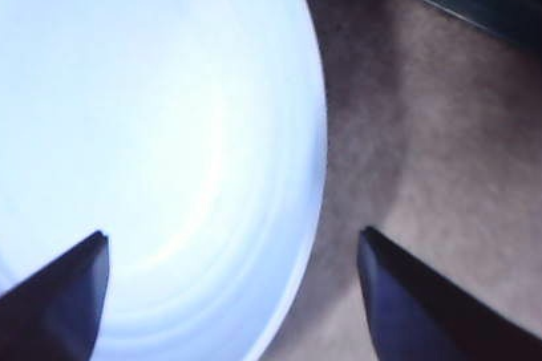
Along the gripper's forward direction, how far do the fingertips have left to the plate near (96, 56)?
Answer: 0.100 meters
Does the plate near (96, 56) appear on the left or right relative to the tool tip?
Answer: Left
